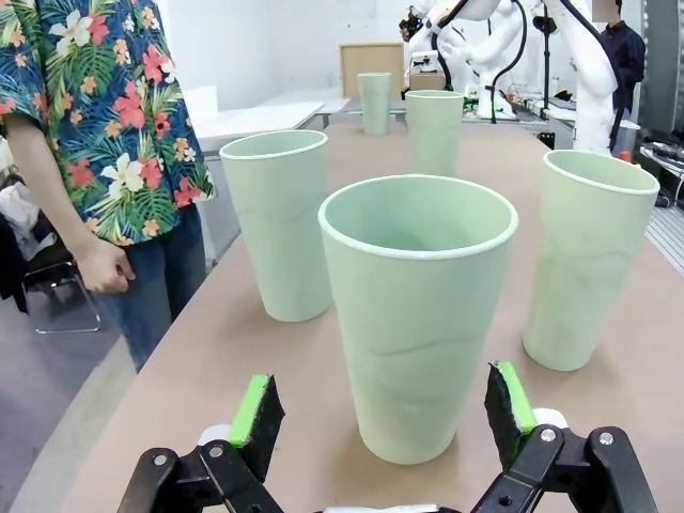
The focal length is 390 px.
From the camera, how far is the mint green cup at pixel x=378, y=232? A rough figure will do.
22 cm from the camera.
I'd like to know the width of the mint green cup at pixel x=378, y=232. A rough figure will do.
That'd be about 7 cm.
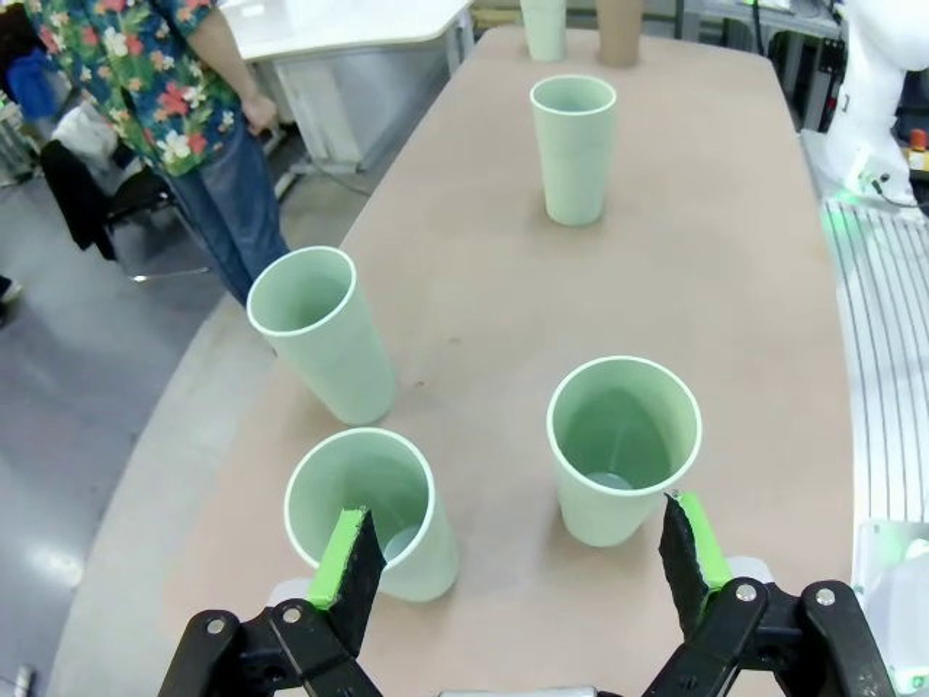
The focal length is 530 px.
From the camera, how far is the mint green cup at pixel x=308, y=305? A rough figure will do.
43 cm from the camera.
